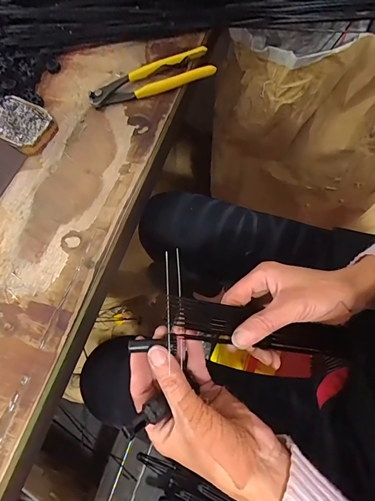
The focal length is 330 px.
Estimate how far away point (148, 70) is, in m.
0.415
